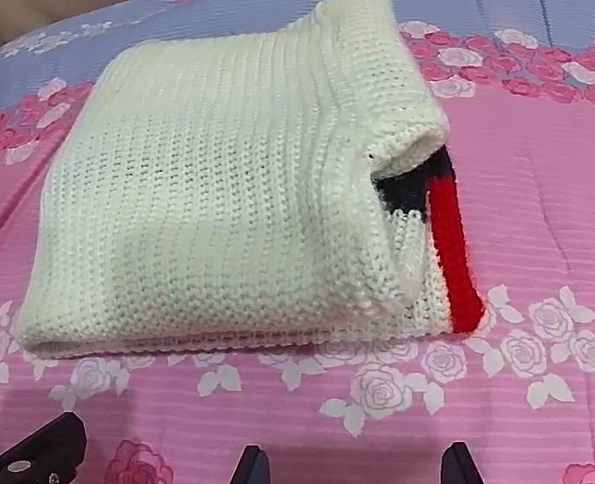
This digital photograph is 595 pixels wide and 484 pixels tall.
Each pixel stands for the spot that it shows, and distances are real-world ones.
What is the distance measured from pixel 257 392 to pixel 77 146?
6.09 inches

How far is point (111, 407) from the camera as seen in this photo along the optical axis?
0.611ft

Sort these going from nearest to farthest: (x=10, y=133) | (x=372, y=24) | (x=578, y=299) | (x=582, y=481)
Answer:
(x=582, y=481) → (x=578, y=299) → (x=372, y=24) → (x=10, y=133)

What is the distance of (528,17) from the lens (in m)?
0.385

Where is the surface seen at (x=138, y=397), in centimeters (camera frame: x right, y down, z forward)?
(-7.0, 6.4, 18.7)

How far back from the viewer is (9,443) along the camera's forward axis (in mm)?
182

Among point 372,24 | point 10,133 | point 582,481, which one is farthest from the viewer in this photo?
point 10,133

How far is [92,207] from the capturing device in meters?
0.205

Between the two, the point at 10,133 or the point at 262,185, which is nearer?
the point at 262,185

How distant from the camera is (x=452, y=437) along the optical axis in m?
0.154

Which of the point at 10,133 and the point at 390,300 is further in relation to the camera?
the point at 10,133

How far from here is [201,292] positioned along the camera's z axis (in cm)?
18.0

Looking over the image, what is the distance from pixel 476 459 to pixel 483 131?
0.199 m

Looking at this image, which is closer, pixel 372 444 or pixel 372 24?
pixel 372 444

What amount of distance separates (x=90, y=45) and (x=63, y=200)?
0.353 m

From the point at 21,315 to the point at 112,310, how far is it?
0.065 m

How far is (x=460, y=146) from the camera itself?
10.31 inches

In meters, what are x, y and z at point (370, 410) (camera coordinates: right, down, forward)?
(0.027, 0.063, 0.166)

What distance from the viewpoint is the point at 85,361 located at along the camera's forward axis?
0.673 feet

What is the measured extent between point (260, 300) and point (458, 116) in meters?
0.191

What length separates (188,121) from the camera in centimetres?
21.2

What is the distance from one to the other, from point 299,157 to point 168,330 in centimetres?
8.8

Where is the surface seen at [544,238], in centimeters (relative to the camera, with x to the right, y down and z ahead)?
(11.8, -0.6, 20.7)
